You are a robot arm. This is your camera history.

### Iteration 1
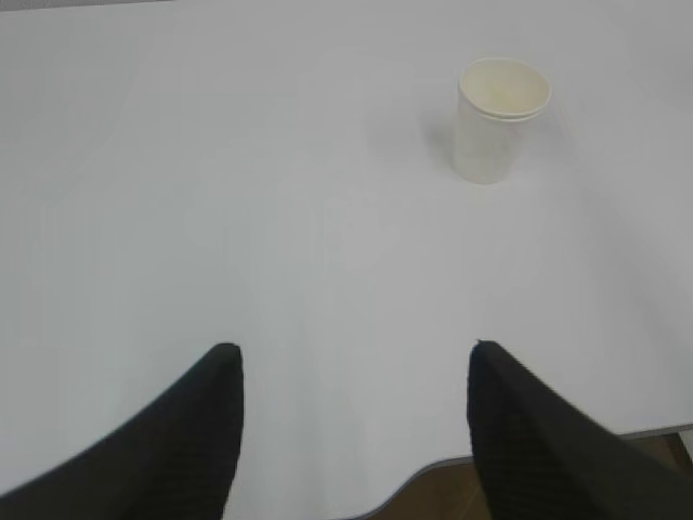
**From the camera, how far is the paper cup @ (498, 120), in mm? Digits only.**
408

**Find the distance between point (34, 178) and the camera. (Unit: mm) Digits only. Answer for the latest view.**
472

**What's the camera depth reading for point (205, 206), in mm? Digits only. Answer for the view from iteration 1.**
456


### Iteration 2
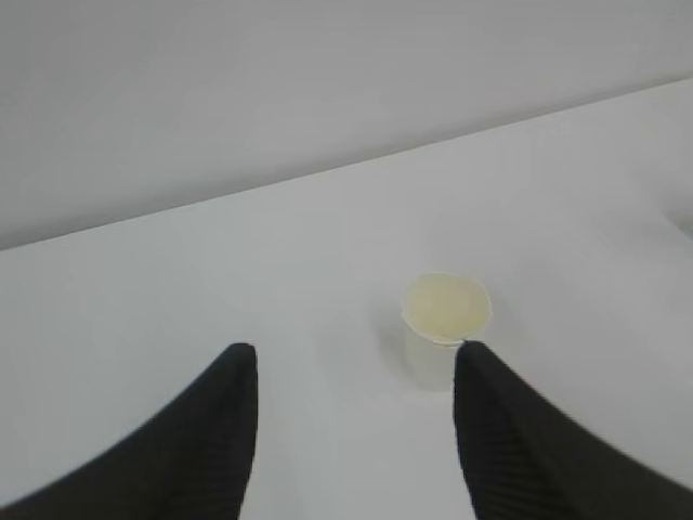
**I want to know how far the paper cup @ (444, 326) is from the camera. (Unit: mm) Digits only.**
457

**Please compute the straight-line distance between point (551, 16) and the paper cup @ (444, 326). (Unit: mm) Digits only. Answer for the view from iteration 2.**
412

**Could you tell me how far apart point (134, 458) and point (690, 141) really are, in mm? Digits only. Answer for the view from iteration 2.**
775


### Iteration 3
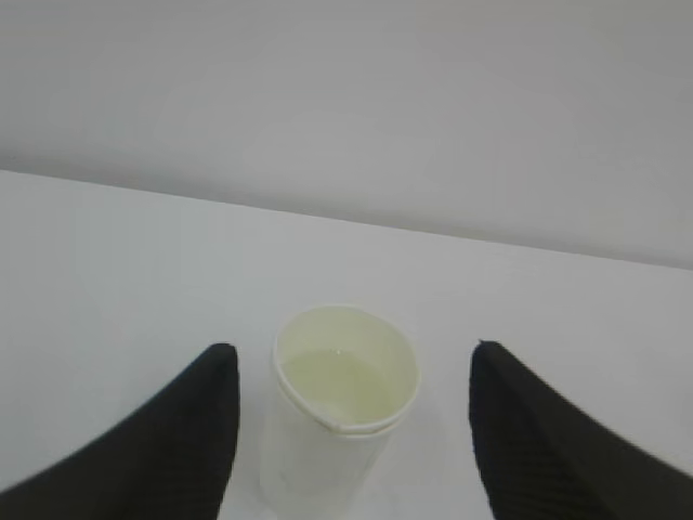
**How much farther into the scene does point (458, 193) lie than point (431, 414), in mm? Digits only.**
195

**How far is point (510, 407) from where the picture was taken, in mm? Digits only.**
95

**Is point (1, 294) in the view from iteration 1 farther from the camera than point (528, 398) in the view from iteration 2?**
yes

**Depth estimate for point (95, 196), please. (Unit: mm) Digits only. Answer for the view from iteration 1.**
461

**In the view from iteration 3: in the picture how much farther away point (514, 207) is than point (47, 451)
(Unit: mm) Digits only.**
293

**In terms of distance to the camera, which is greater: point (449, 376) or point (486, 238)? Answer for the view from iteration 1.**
point (486, 238)

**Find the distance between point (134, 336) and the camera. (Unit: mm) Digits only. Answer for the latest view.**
329

